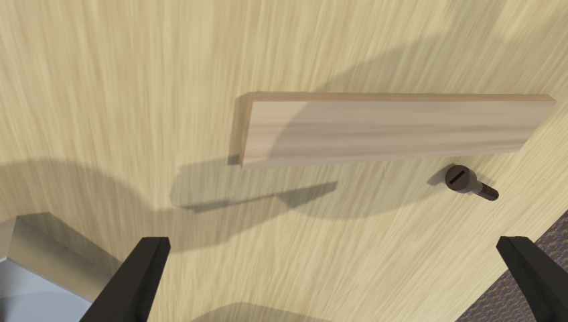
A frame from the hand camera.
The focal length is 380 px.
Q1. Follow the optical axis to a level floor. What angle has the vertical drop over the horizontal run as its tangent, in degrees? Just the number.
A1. 43

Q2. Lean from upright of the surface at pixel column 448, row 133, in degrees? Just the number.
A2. 90

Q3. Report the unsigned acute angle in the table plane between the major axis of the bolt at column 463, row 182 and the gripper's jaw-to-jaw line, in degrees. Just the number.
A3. 38

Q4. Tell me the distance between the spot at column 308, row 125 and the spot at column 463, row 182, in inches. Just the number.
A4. 3.2

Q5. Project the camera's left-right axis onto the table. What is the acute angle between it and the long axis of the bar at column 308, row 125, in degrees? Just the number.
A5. 12

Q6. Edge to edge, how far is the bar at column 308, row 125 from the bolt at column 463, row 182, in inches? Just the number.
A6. 0.3

